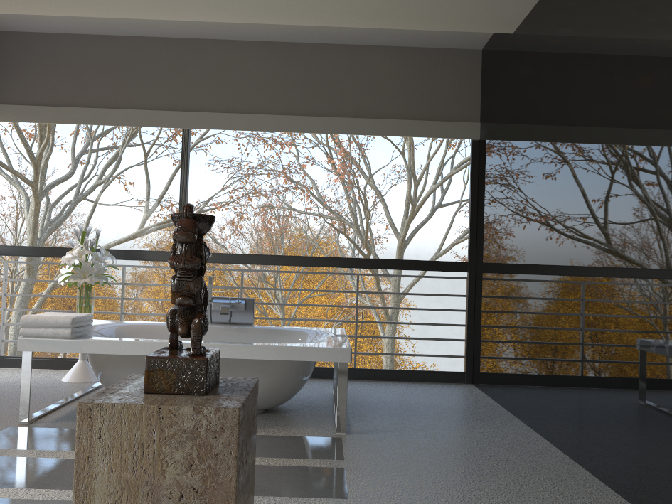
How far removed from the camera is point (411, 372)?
5.61m

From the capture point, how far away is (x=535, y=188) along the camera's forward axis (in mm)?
4101

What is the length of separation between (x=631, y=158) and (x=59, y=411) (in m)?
3.60

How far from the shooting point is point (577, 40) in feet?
11.4

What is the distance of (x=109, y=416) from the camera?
1120mm

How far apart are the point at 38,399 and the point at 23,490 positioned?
190cm

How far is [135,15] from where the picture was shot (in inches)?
182

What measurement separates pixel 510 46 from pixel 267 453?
3.44 meters

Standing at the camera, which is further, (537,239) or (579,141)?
(537,239)

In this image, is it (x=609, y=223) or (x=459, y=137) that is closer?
(x=609, y=223)

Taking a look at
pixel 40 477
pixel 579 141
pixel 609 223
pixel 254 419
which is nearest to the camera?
pixel 254 419

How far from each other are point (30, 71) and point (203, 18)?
2007 millimetres

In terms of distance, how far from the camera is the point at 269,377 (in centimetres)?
395

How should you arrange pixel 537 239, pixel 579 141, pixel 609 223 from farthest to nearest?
pixel 537 239 → pixel 579 141 → pixel 609 223

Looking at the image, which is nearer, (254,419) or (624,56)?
(254,419)

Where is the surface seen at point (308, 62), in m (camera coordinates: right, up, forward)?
(-0.25, 1.70, 5.65)

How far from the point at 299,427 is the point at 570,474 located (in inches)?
61.0

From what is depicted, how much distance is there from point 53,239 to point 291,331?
4185 cm

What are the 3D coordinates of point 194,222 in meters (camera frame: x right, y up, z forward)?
(-0.28, 0.06, 1.24)

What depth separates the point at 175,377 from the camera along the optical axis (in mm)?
1223

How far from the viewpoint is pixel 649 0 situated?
2.70 meters

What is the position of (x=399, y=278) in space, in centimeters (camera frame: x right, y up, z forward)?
(187, -78, 1862)

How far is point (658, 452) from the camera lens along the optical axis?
251cm
